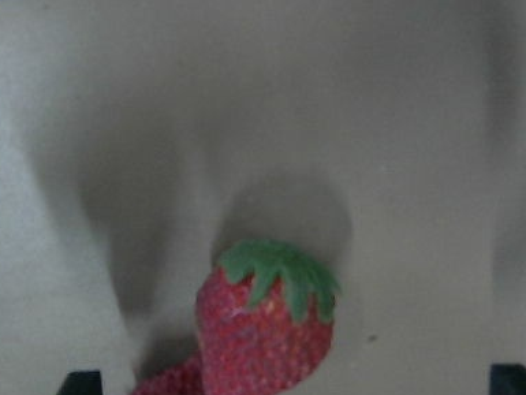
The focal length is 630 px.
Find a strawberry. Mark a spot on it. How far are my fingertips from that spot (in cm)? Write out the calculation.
Where the fingertips would meet: pixel (291, 382), depth ≈ 16.0 cm
Strawberry: pixel (264, 305), depth ≈ 13.0 cm
Ahead = object depth - fingertip depth = 13.0 - 16.0 = -3.0 cm
Right of the fingertips ≈ -0.8 cm
Down from the fingertips ≈ -2.7 cm
Straight-line distance = √(ahead² + right² + down²) = √((-3.0)² + (-0.8)² + (-2.7)²) = 4.1 cm
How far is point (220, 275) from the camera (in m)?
0.137
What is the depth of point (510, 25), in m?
0.137
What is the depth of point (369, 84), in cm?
13.9
